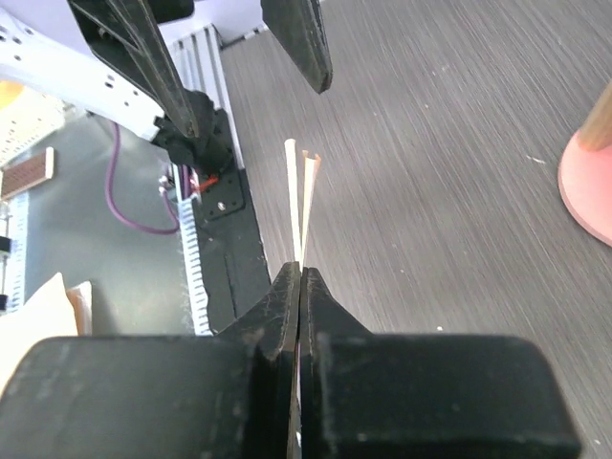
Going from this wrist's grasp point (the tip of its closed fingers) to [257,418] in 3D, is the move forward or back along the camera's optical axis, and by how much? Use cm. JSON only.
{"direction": "back", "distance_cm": 9.9}

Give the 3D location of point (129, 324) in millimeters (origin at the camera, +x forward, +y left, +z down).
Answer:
(572, 273, 147)

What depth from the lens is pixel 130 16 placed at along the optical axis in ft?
0.499

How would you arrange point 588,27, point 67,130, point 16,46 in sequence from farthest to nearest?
point 67,130
point 588,27
point 16,46

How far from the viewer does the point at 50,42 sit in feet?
1.320

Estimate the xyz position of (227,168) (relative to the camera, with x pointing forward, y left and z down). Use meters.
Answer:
(0.595, 0.128, -0.096)

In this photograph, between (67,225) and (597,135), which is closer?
(597,135)

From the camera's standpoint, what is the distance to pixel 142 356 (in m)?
0.033

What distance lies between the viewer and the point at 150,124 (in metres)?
0.467

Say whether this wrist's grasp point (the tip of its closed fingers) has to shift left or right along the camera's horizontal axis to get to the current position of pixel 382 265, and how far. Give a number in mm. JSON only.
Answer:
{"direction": "right", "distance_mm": 99}

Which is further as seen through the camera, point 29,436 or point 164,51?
point 164,51

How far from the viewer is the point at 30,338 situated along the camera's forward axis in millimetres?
581

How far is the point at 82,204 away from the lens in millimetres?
690

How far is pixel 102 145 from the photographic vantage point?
72.4 centimetres

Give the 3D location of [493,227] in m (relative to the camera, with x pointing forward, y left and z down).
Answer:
(0.450, -0.225, -0.002)

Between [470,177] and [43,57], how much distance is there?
20.07 inches

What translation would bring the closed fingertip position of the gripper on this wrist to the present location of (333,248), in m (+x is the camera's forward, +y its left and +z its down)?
(0.358, -0.038, 0.008)

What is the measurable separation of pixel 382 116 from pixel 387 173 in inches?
3.70

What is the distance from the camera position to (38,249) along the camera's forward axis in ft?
2.265

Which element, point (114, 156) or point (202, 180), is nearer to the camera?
point (202, 180)

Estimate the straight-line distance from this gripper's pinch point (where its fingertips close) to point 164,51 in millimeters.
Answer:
111

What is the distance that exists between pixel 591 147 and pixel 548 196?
6.6 centimetres

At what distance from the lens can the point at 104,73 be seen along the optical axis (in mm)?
425

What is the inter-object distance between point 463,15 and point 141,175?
587 millimetres

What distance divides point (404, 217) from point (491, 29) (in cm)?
31.1

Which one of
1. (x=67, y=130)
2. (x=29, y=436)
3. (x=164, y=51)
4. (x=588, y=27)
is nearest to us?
(x=29, y=436)

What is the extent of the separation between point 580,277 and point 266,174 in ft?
1.398
